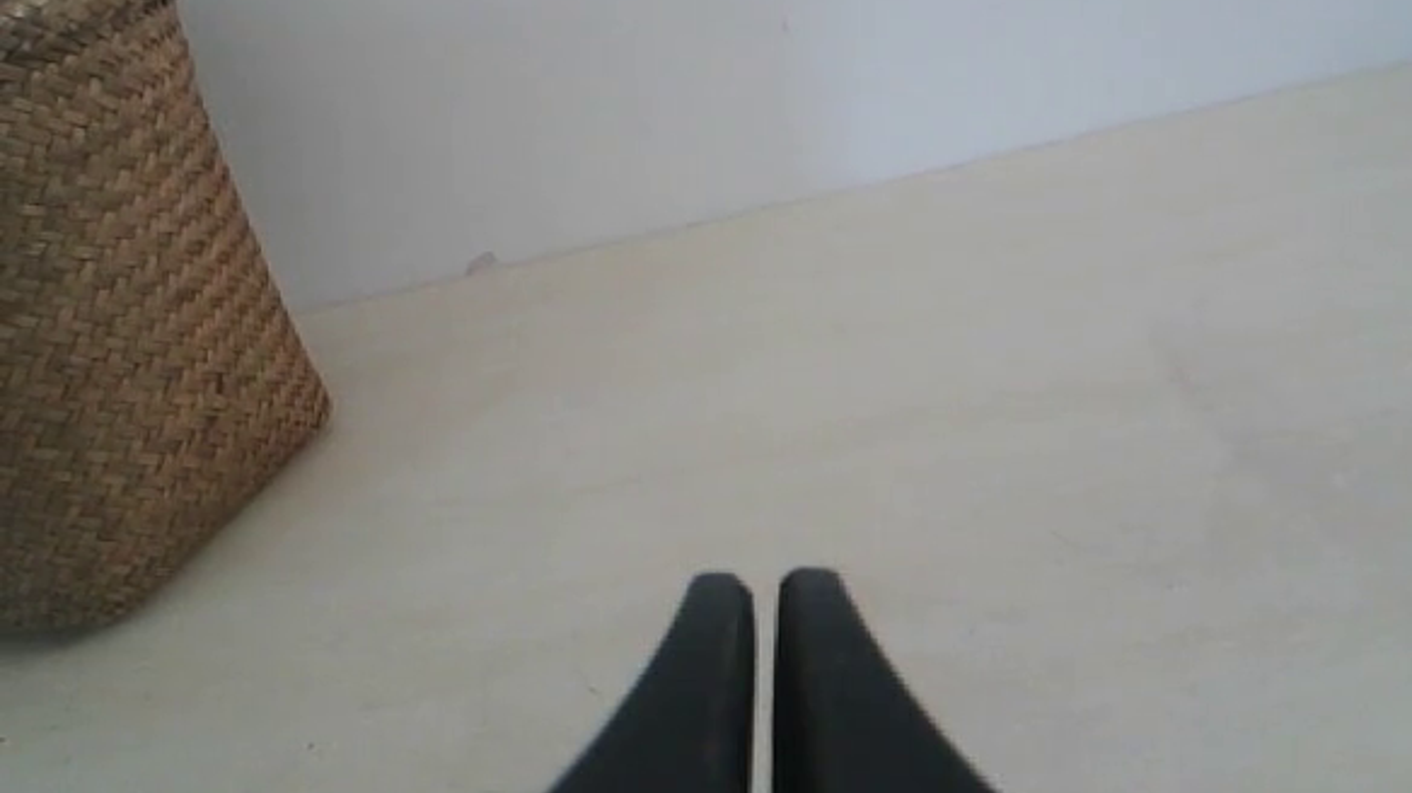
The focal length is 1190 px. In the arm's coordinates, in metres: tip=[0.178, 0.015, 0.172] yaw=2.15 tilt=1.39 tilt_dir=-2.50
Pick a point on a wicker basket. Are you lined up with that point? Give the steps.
Wicker basket: pixel (122, 291)
Where the gripper would land, going straight down: below the picture
Offset right in the picture ≈ -0.279 m
Offset up in the picture ≈ 0.326 m
Picture right, in the arm's axes = (cos(yaw), sin(yaw)) = (cos(2.15), sin(2.15)) = (-0.547, 0.837)
Picture up, in the arm's axes = (-sin(yaw), cos(yaw)) = (-0.837, -0.547)
Move = offset right · picture right + offset up · picture up = -0.279 · (-0.547, 0.837) + 0.326 · (-0.837, -0.547) = (-0.120, -0.412) m
Target = tip + move = (0.178, 0.015) + (-0.120, -0.412) = (0.058, -0.397) m
Distance to move = √((-0.120)² + (-0.412)²) = 0.429 m
Lined up (within 0.02 m)? 0.429 ≥ 0.02, so no
